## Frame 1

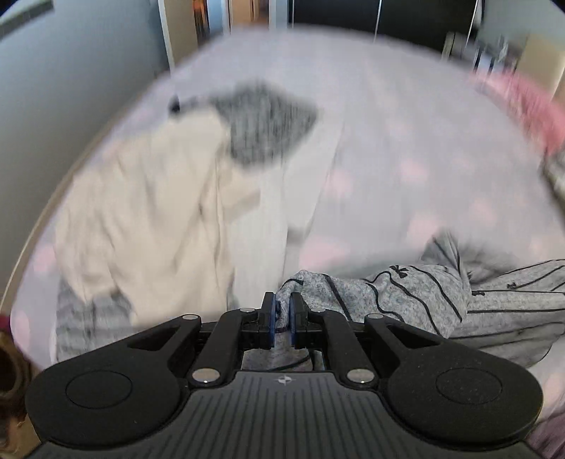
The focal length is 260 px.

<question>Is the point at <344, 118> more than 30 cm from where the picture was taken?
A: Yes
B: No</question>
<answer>A</answer>
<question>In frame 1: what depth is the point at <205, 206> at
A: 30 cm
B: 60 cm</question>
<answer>A</answer>
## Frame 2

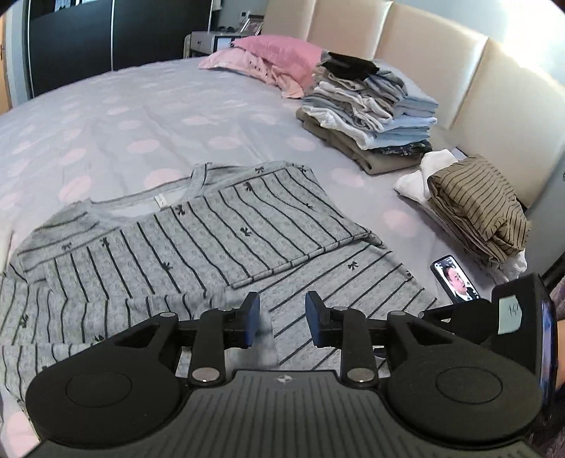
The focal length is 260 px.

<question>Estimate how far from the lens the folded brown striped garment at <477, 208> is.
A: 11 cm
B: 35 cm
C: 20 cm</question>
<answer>B</answer>
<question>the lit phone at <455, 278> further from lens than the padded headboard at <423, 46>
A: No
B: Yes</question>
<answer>A</answer>
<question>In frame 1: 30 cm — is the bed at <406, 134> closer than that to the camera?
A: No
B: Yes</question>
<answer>A</answer>
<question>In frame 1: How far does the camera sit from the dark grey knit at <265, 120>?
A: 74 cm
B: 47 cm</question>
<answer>B</answer>
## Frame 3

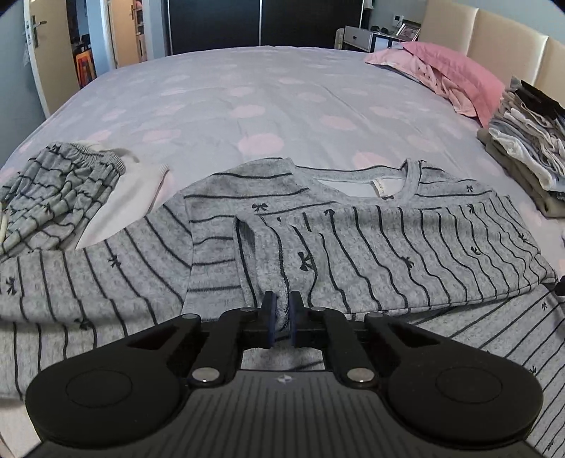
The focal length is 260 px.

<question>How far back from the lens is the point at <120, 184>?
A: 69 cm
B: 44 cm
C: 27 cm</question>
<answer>C</answer>
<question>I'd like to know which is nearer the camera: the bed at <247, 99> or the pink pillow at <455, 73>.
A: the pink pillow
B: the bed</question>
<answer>B</answer>
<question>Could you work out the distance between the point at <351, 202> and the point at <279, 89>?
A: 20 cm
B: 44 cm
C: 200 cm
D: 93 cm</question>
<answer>B</answer>
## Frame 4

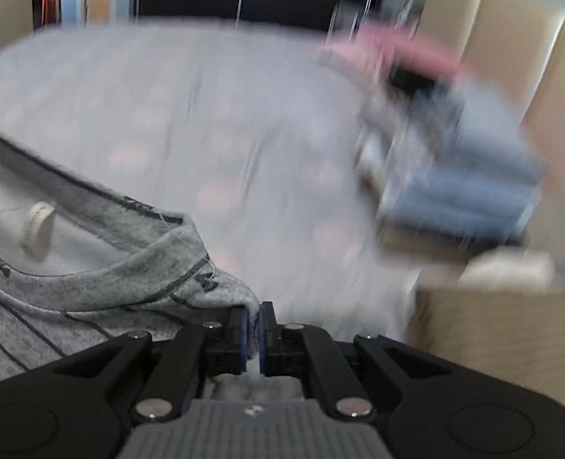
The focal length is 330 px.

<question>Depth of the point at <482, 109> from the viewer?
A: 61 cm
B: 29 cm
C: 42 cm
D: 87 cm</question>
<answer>C</answer>
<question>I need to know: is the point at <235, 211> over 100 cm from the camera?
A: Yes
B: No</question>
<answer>B</answer>
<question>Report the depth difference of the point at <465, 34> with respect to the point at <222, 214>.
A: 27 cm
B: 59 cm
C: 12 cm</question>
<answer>B</answer>
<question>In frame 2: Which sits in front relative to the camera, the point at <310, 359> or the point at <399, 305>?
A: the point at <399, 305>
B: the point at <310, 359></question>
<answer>B</answer>
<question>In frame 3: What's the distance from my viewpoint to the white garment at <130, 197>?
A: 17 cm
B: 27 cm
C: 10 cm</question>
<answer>B</answer>
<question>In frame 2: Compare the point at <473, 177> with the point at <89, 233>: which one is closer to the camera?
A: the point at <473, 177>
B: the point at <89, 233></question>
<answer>B</answer>
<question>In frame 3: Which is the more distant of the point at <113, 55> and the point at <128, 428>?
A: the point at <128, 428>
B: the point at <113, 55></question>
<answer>B</answer>
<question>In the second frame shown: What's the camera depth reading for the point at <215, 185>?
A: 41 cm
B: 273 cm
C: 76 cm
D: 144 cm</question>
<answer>A</answer>
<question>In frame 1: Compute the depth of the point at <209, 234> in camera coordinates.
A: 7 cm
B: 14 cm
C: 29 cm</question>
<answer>C</answer>
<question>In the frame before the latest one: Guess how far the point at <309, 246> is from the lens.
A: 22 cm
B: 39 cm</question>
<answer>A</answer>
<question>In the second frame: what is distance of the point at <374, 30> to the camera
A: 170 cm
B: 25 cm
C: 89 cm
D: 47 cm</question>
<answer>C</answer>
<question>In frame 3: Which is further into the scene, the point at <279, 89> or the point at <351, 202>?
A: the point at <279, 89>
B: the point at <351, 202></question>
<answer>A</answer>
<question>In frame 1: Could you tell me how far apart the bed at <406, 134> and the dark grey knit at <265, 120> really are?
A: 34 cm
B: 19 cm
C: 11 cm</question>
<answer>A</answer>
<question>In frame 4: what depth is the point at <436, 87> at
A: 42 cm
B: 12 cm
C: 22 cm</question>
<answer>A</answer>
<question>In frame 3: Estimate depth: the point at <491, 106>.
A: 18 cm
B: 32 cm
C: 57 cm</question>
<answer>C</answer>
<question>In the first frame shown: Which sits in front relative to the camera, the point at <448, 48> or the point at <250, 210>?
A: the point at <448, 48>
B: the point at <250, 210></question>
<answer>B</answer>
